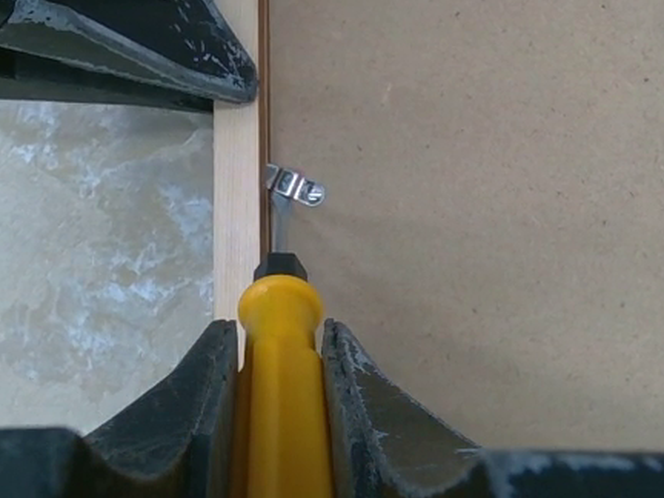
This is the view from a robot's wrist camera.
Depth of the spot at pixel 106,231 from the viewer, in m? 0.229 meters.
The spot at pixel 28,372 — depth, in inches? 9.0 inches.
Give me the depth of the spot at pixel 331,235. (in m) 0.207 meters.
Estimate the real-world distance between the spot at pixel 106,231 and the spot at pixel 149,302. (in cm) 3.0 centimeters.
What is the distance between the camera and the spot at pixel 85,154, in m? 0.234 meters.
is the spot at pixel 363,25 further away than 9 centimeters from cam Yep.
